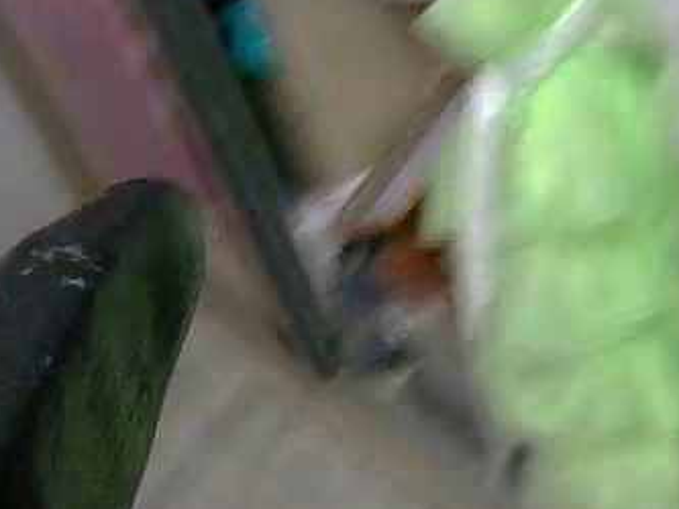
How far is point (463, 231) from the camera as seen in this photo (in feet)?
2.074

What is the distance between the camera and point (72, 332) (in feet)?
0.220

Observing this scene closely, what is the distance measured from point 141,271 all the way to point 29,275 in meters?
0.011

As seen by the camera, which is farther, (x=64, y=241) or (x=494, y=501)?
(x=494, y=501)

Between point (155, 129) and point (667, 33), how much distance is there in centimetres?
59.5

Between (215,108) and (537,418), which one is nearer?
(537,418)

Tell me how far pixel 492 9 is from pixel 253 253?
0.411m

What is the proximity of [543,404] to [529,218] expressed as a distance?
0.161 meters

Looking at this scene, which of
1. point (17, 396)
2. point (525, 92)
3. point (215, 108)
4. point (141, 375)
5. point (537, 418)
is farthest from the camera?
point (215, 108)

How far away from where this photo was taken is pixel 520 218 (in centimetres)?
60.1

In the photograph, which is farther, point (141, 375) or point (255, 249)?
point (255, 249)

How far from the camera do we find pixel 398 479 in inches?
37.89

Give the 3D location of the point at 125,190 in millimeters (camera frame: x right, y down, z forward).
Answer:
(-22, -7, 90)

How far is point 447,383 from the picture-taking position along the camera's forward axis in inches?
33.69

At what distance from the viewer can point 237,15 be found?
0.861 meters

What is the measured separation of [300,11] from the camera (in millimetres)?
822

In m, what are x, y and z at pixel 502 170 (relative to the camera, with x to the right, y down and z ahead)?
(0.120, -0.062, 0.599)

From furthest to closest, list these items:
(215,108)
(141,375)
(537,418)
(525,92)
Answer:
(215,108), (537,418), (525,92), (141,375)

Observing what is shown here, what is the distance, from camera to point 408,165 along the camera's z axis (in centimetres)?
76.6

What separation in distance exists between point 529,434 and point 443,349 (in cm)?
16.2

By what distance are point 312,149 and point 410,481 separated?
0.380 metres

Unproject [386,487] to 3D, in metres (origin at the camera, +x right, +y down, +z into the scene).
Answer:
(0.056, 0.264, 0.973)

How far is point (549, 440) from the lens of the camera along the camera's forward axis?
26.70 inches
